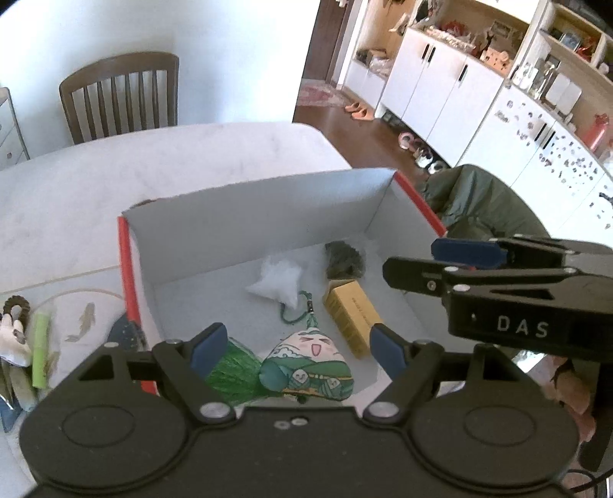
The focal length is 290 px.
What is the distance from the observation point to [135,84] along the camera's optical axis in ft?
2.481

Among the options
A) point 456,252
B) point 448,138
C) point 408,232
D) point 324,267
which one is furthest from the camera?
point 448,138

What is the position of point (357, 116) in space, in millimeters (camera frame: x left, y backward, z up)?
(-494, -2260, 1277)

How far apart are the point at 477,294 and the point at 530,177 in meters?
1.792

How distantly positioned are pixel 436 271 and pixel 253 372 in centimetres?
18.2

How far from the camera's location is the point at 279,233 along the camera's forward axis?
0.301 meters

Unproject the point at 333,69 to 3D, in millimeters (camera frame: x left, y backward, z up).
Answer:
(-347, -2530, 2046)

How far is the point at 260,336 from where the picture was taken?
0.884 ft

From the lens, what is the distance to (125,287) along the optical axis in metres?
0.159

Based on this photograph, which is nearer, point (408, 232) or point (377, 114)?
point (408, 232)

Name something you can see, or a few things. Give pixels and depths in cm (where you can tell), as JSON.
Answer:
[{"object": "green tassel", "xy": [230, 368], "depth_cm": 23.8}, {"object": "open cardboard box", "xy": [245, 215], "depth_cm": 25.9}, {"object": "white fluffy wad", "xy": [278, 282], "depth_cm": 28.7}, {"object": "white plush", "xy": [13, 341]}, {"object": "green-and-white plush pouch", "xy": [307, 368], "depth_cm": 22.0}, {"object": "yellow carton", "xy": [351, 316], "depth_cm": 26.6}]

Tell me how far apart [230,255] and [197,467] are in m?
0.261

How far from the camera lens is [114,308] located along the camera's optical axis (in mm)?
251

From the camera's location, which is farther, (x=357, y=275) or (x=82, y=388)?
(x=357, y=275)

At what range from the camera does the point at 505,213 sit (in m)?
0.535

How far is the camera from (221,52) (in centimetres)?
87.1

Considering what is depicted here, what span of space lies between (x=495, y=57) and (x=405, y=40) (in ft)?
2.576

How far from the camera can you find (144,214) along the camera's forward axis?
0.659ft
